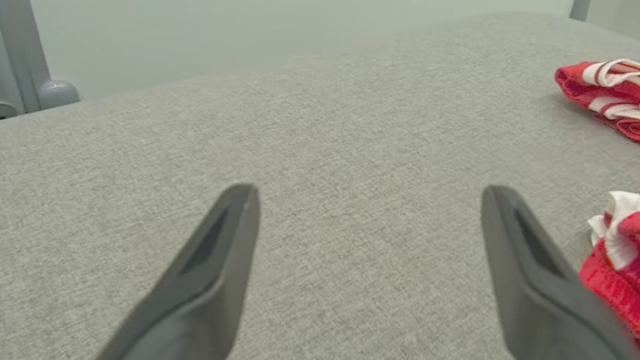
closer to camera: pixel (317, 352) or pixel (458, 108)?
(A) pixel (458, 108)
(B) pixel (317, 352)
B
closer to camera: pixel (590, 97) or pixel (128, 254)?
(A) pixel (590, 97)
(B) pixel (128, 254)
B
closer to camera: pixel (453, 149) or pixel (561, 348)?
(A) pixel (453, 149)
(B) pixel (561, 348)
B
